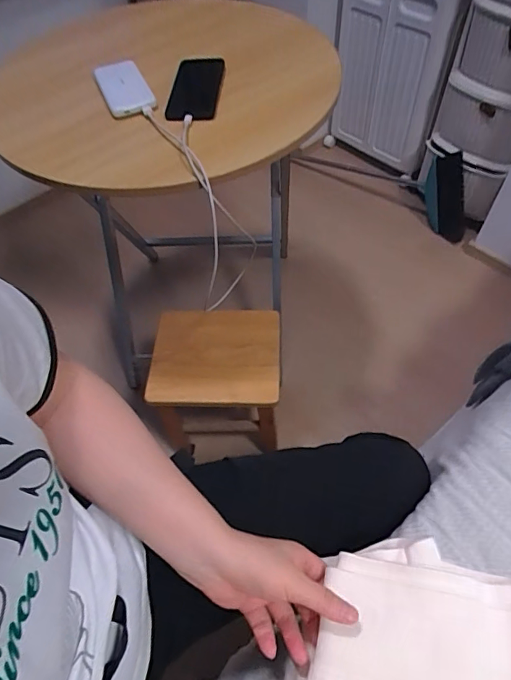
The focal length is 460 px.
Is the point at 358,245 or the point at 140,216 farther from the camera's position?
the point at 358,245

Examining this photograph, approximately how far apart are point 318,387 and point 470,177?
2.695 ft

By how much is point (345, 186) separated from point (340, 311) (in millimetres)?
705

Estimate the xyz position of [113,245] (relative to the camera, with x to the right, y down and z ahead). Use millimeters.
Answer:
(-360, -241, 1158)

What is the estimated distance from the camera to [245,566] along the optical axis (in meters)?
0.39

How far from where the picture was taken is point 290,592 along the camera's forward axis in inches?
15.17

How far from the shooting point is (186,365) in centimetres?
93.4

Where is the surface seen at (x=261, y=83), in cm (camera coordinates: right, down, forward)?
(0.9, -42.8, 75.9)

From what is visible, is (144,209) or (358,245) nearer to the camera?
(144,209)

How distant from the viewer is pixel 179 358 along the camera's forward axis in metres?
0.94

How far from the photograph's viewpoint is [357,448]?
586mm

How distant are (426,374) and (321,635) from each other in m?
0.92

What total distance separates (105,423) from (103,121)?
0.53m

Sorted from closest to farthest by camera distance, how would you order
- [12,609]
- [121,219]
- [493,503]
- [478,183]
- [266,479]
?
[12,609] → [493,503] → [266,479] → [121,219] → [478,183]

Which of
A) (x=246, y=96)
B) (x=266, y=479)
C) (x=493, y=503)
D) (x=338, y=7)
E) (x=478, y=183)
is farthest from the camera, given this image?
(x=338, y=7)

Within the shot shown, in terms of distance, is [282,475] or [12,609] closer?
[12,609]

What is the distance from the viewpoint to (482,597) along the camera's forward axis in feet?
1.33

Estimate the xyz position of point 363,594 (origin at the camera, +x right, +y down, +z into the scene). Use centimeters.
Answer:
(9.8, 23.3, 41.5)

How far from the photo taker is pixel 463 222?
1.53 meters

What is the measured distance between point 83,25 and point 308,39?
668 millimetres

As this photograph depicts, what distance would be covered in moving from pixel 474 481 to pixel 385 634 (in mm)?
206

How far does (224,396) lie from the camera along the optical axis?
889 millimetres

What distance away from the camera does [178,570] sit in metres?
0.40
